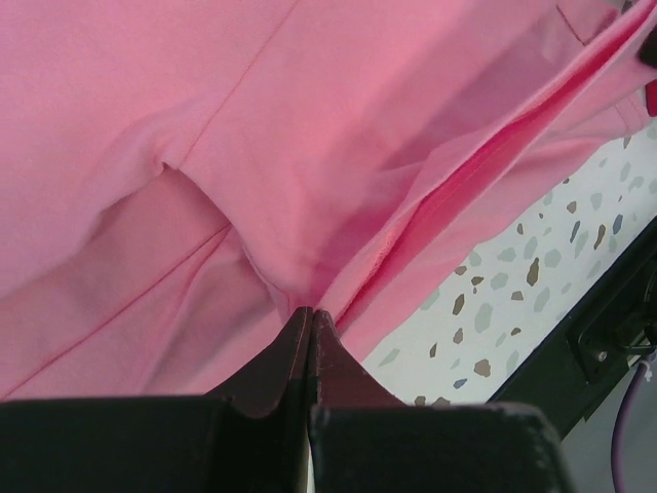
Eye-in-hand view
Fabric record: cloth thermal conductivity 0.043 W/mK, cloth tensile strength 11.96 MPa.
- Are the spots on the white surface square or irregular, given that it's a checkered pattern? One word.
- Irregular
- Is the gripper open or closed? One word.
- Closed
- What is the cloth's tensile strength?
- 11.96 MPa
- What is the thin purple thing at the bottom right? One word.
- Cable
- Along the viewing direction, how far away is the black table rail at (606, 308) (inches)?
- ~12.3 inches
